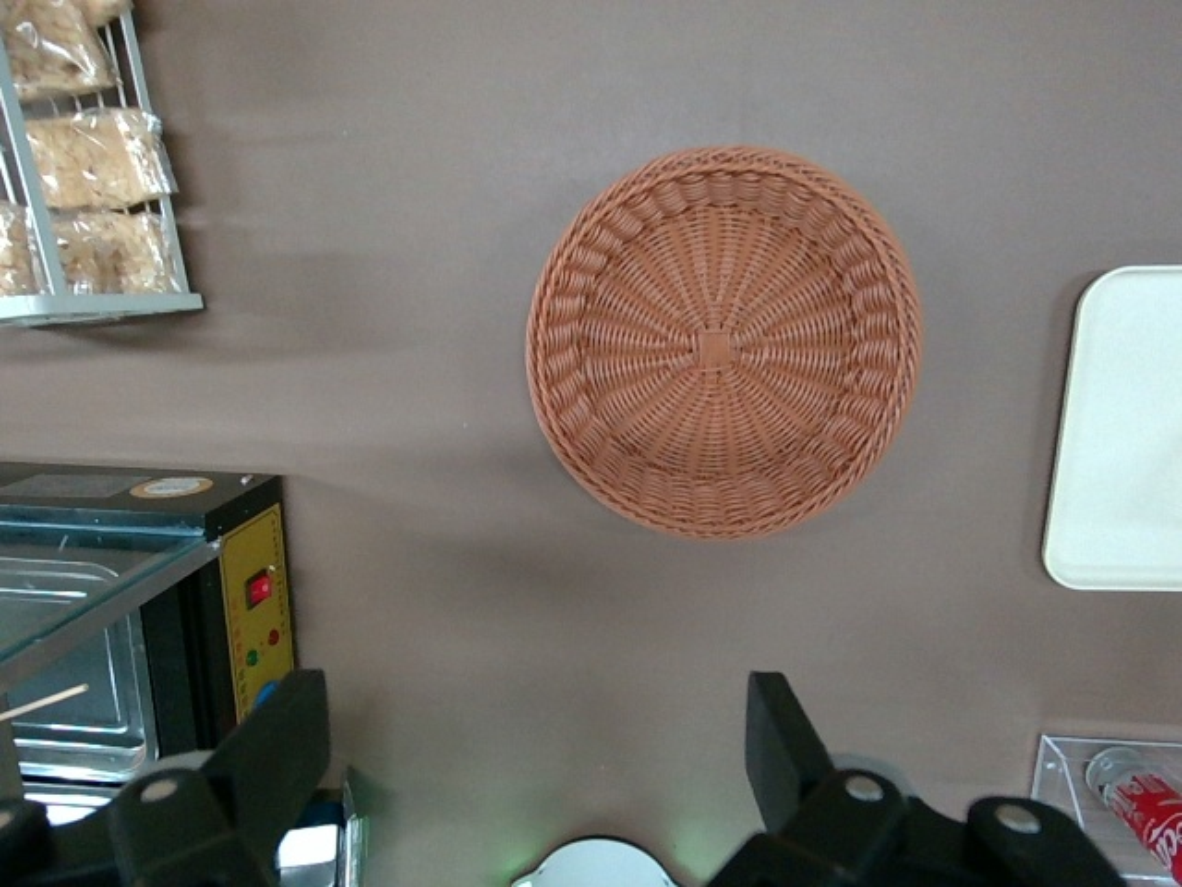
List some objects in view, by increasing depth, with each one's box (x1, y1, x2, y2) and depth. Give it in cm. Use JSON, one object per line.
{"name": "gray rack", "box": [0, 11, 203, 327], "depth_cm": 46.6}
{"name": "black toaster oven", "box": [0, 464, 296, 795], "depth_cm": 53.1}
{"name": "plastic-wrapped bread", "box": [26, 107, 174, 209], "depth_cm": 53.5}
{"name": "plastic-wrapped bread", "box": [54, 211, 181, 294], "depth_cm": 55.1}
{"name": "round wicker basket", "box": [526, 148, 922, 538], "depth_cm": 57.5}
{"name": "white rectangular tray", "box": [1043, 266, 1182, 591], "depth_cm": 59.4}

